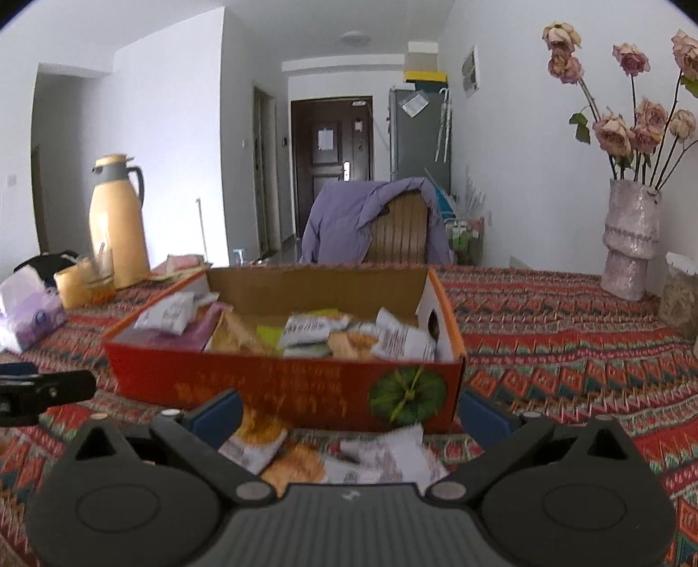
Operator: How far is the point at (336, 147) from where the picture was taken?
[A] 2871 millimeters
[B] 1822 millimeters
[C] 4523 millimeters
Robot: C
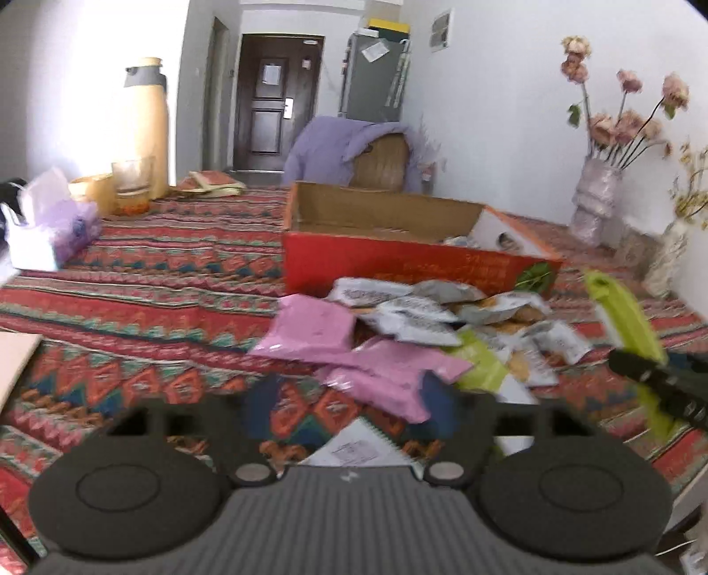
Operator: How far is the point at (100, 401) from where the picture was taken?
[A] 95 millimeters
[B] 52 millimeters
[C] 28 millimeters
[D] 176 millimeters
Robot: D
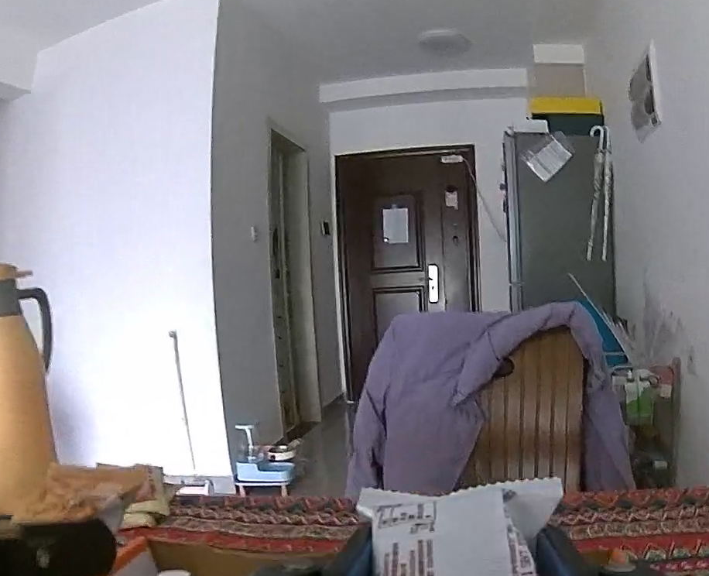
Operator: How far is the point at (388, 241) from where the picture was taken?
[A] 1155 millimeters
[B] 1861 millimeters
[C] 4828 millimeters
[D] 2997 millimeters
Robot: C
